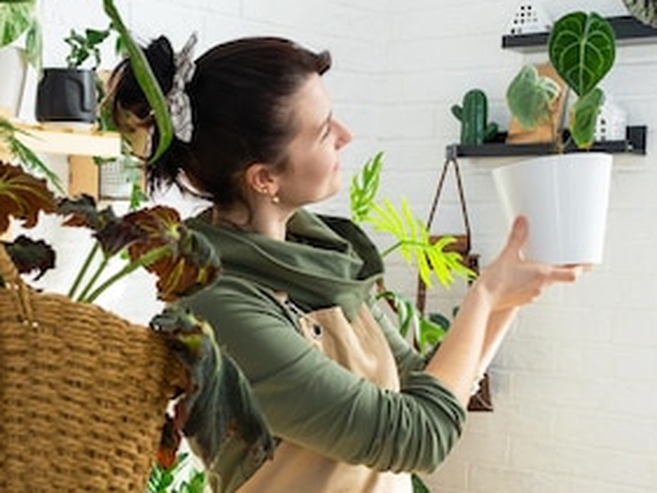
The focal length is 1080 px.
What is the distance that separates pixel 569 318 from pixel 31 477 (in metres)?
2.12

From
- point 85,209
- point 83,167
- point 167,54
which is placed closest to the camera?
point 85,209

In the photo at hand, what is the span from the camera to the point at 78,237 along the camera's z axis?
2.08 m

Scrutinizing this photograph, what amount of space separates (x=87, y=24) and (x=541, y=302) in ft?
4.28

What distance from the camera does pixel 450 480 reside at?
2.86 m

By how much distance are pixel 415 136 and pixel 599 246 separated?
4.95 feet

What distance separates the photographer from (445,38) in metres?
2.79

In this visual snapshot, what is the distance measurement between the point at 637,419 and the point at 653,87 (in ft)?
2.50

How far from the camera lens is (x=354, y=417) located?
3.95ft

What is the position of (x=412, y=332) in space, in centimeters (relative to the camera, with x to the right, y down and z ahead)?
(18, 19, 241)

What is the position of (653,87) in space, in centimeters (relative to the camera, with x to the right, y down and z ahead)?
(73, -36, 254)

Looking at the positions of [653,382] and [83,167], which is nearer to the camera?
[83,167]

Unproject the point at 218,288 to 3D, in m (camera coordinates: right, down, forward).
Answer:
(-0.13, 0.05, 1.25)

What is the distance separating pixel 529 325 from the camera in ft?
8.94

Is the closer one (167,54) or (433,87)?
(167,54)

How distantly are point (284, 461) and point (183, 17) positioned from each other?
48.4 inches

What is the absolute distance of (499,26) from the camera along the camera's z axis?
2.71 metres

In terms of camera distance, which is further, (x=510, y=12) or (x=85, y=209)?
(x=510, y=12)

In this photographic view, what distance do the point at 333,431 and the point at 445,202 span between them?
1.66 metres

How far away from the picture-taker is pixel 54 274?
1994mm

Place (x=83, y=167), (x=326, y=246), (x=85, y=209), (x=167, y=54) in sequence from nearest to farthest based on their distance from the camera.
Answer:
(x=85, y=209)
(x=167, y=54)
(x=326, y=246)
(x=83, y=167)

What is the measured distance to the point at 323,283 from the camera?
4.39 feet

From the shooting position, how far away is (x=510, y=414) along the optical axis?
2.76m
